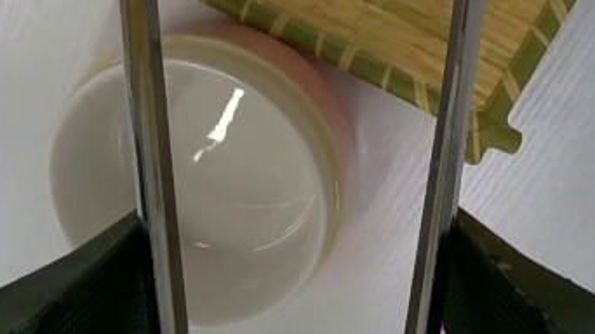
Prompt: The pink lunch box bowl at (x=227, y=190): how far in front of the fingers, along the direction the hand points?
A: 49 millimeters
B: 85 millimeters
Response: B: 85 millimeters

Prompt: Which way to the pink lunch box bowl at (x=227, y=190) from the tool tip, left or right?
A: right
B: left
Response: B: left

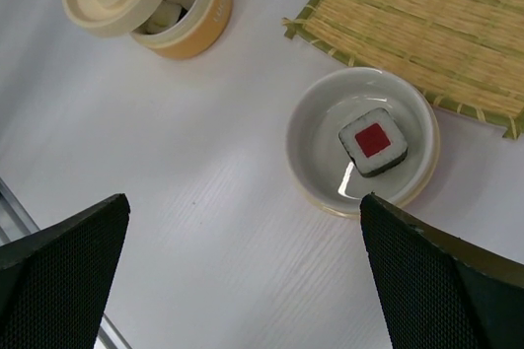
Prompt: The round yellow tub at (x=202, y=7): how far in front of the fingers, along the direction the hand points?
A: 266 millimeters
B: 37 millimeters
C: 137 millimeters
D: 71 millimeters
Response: A: 266 millimeters

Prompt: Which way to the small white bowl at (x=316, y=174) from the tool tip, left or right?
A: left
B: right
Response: B: right

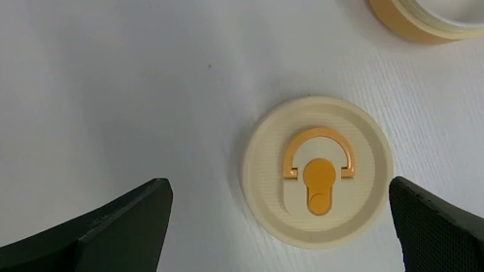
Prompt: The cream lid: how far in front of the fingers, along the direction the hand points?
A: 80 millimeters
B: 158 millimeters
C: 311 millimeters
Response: A: 80 millimeters

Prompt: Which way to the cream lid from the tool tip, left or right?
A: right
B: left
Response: A: right

